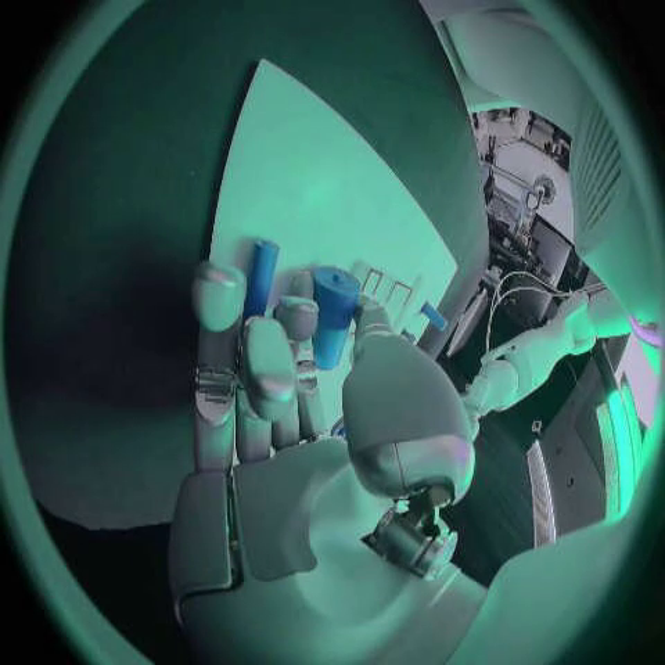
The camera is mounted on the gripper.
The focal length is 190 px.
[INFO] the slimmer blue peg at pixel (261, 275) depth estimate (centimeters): 9.1
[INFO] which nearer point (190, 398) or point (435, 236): point (190, 398)
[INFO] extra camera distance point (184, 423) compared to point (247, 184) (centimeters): 4.6
